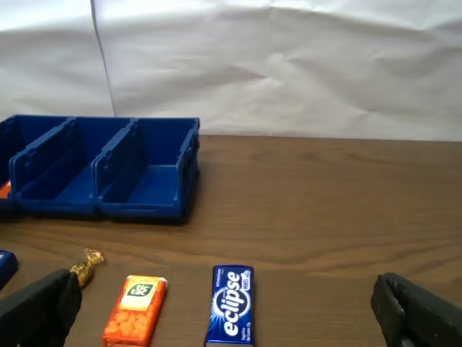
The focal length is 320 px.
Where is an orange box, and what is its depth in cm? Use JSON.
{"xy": [130, 327], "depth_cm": 25.3}
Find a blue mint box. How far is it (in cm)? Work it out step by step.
Pixel: (231, 318)
Edge pixels: (211, 305), (253, 305)
Size in pixels = 253 − 211 = 42 px
Physical size ≈ 3.4 cm
Distance from the camera = focal length × physical size ÷ size in pixels = 320 × 3.4 ÷ 42 = 25.9 cm
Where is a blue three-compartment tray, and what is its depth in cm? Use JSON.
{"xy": [80, 171], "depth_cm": 49.9}
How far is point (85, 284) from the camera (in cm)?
31.0
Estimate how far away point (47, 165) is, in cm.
42.0
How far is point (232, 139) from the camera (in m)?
0.613
